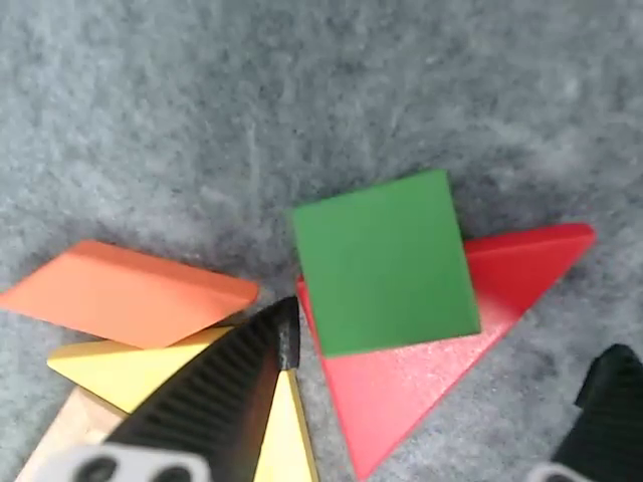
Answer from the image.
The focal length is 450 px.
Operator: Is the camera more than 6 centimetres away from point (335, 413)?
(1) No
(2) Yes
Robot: (2) Yes
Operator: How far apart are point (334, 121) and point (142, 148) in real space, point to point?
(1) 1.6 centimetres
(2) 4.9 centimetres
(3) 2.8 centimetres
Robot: (2) 4.9 centimetres
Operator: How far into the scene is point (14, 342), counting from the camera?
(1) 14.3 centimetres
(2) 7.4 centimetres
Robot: (1) 14.3 centimetres
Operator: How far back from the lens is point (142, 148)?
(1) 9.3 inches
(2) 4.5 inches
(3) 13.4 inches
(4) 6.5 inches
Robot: (2) 4.5 inches
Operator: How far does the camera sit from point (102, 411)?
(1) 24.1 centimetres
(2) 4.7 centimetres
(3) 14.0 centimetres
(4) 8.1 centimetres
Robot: (3) 14.0 centimetres
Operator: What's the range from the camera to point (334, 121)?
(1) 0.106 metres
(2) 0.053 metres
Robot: (1) 0.106 metres
